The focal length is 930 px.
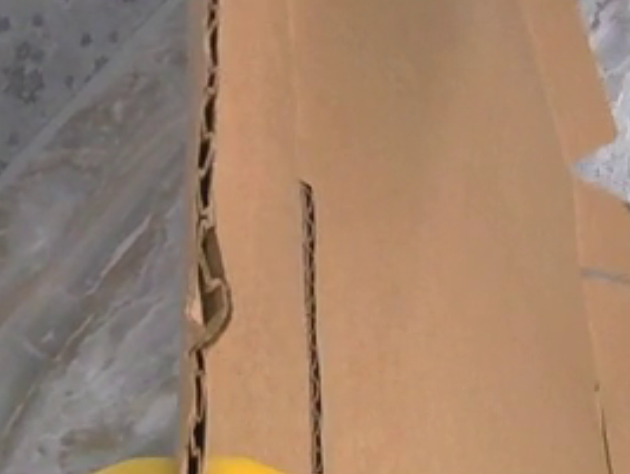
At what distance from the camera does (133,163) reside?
24.05 inches

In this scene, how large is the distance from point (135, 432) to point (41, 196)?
18.8 centimetres

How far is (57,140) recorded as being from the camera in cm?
63.0

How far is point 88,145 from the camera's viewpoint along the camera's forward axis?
2.048 ft

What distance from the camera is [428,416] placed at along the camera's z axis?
0.229 m

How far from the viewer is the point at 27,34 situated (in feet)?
1.996

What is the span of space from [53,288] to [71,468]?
0.385ft

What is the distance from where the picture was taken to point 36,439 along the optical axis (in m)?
0.503

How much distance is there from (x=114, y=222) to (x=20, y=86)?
5.12 inches

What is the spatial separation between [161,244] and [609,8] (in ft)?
1.114

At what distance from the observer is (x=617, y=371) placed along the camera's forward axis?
1.469 ft

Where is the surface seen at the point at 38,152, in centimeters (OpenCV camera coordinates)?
(-19.3, -5.9, 62.6)

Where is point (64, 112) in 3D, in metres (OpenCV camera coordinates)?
(-0.179, -0.090, 0.643)

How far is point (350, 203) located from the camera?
0.662ft

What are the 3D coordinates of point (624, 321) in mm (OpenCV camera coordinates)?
(143, 39, 467)

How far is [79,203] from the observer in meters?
0.595
